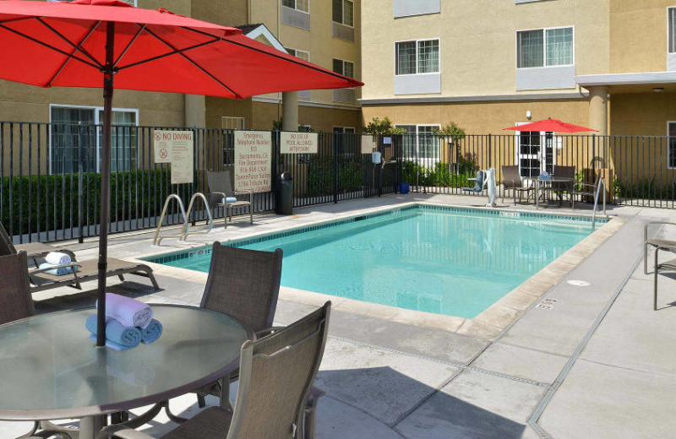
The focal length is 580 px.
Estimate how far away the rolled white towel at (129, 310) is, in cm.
288.7
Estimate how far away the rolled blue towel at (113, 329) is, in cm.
285.5
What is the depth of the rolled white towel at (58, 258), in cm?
625.8
